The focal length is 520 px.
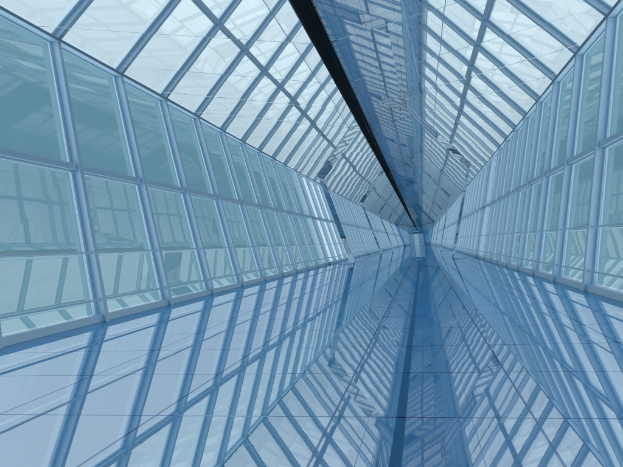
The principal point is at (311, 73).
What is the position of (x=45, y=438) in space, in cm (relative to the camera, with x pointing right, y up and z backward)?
(-135, -186, -261)

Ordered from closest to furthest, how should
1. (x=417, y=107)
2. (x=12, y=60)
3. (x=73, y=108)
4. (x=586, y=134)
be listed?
(x=417, y=107) → (x=586, y=134) → (x=73, y=108) → (x=12, y=60)

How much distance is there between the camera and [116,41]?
8.49 metres

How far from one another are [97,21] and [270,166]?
99.6ft

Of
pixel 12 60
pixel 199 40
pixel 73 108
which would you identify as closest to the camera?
pixel 199 40

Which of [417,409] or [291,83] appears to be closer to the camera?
[417,409]

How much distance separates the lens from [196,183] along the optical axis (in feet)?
110

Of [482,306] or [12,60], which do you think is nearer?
[482,306]

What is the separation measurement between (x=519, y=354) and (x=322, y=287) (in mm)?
7865

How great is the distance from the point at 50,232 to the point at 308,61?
130 feet

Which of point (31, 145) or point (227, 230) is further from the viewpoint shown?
point (31, 145)

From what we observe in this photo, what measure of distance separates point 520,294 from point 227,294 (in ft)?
19.2

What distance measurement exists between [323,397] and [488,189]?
22333mm

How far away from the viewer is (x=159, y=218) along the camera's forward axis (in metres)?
33.9

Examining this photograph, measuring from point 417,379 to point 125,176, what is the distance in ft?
24.0

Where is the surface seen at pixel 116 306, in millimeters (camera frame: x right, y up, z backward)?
(-13035, -15631, -34435)

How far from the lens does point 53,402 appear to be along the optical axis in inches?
128

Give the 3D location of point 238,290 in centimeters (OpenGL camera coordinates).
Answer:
(-164, -490, -1161)

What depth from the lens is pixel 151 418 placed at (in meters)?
2.86

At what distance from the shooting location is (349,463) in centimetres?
213

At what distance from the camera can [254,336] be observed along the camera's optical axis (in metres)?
5.35

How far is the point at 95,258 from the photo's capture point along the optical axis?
755cm

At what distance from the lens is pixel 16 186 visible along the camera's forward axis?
43.0m
